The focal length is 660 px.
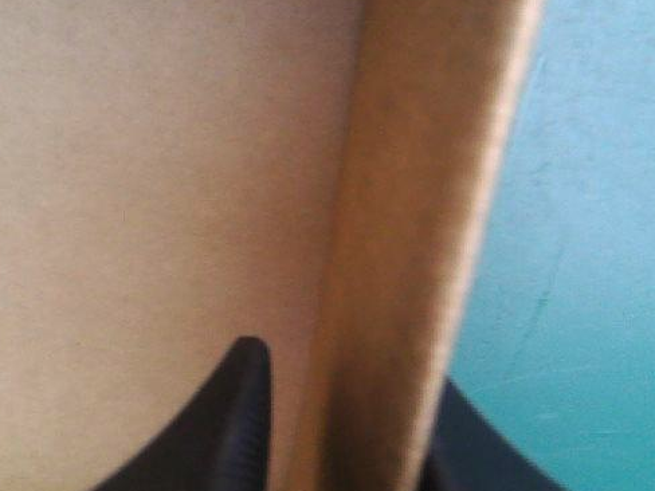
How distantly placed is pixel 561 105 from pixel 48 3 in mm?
129

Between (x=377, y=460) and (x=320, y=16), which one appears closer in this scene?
(x=377, y=460)

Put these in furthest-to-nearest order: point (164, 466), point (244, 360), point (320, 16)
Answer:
point (320, 16) → point (244, 360) → point (164, 466)

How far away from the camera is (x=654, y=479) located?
20.3 cm

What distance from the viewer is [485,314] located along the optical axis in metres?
0.186

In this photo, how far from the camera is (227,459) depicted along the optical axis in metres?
0.081

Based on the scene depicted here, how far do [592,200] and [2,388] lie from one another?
0.552ft

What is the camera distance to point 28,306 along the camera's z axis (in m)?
0.179

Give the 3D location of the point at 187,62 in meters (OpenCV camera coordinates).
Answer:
(-0.035, -0.045, 0.162)

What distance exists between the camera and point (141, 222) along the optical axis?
6.84 inches

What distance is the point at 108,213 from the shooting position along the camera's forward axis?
17.3 cm

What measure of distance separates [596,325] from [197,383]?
0.112 metres

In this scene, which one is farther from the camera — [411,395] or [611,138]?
[611,138]

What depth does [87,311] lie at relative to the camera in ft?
0.592

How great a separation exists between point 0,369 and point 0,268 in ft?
0.096

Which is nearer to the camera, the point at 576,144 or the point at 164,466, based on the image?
the point at 164,466

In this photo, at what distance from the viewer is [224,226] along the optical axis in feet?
0.573

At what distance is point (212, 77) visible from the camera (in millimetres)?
163

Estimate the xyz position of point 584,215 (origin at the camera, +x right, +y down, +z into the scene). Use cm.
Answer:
(6.8, -0.8, 17.8)

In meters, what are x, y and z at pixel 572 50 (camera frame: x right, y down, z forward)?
(0.061, -0.049, 0.165)

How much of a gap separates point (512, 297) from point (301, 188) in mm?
66

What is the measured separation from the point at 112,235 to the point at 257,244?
3.8 cm

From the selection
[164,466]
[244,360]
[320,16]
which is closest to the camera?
[164,466]
